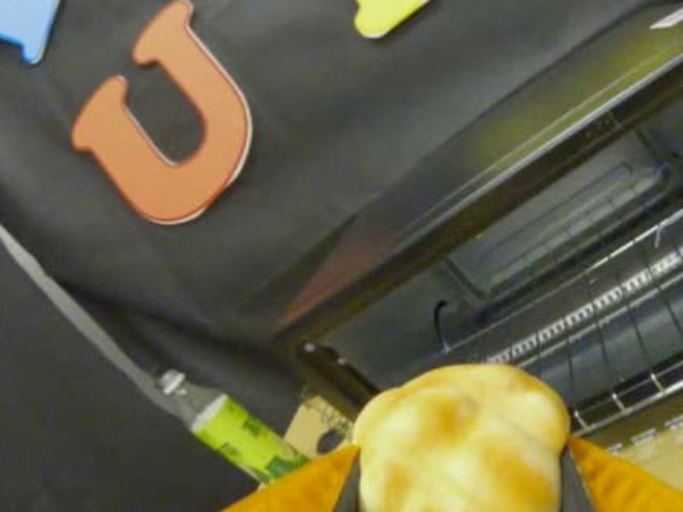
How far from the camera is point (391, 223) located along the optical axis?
279 millimetres

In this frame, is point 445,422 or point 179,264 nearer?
point 445,422

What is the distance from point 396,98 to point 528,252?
0.28 m

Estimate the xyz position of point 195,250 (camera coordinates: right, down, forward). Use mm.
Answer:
(-221, -10, 758)

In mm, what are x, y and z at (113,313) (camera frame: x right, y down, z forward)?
(-418, 114, 867)

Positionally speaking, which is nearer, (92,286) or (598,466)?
(598,466)

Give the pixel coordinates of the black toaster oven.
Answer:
(543,144)

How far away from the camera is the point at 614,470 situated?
10.4 centimetres

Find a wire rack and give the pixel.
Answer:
(655,310)

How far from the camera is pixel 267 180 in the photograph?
2.241 ft

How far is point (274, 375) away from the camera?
2.627 feet

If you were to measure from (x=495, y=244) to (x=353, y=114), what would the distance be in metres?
0.29

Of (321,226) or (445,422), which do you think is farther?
(321,226)

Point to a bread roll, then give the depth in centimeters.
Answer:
[462,471], 10.9 centimeters

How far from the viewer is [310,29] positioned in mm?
605

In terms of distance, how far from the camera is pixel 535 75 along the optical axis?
51.8 cm

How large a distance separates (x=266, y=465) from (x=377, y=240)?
1.112 ft

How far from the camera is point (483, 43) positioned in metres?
0.53

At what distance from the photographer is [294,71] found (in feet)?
2.06

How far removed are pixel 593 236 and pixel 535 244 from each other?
0.177ft
